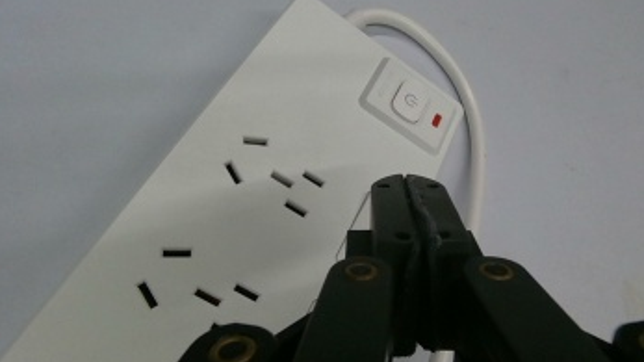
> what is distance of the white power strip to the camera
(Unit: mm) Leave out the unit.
151
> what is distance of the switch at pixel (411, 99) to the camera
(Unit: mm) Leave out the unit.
167
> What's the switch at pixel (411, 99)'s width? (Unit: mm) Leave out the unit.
13
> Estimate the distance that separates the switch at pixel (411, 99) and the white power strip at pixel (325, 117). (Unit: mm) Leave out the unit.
38
